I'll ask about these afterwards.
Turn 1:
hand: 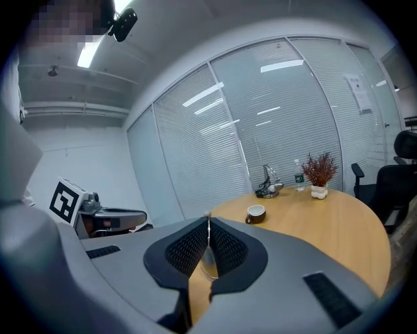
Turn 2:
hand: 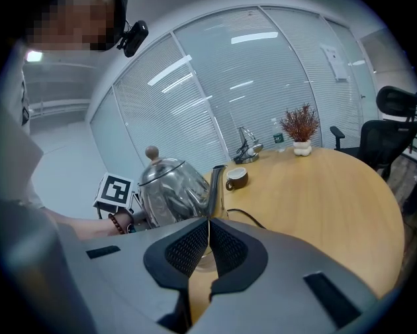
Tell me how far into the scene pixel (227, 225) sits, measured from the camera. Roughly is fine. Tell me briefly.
Roughly 0.1 m.

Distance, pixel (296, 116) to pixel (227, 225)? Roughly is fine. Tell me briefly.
The distance is about 0.6 m.

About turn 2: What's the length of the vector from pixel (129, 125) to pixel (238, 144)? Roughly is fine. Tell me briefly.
Looks like 1.4 m.

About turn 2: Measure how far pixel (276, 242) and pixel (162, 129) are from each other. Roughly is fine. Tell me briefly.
Somewhere around 1.2 m.

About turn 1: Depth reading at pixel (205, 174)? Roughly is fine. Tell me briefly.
1.2 m from the camera.

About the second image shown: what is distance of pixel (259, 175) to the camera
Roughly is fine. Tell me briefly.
I'd estimate 0.5 m.

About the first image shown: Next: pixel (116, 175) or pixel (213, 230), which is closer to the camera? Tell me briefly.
pixel (213, 230)

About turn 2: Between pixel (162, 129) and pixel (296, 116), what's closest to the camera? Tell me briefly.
The nearer one is pixel (296, 116).

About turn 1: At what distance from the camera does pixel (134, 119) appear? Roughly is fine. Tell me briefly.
It's 1.6 m away.

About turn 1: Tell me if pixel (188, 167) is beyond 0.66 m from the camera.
Yes

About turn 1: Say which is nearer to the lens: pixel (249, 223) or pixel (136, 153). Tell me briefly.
Pixel (249, 223), I think.

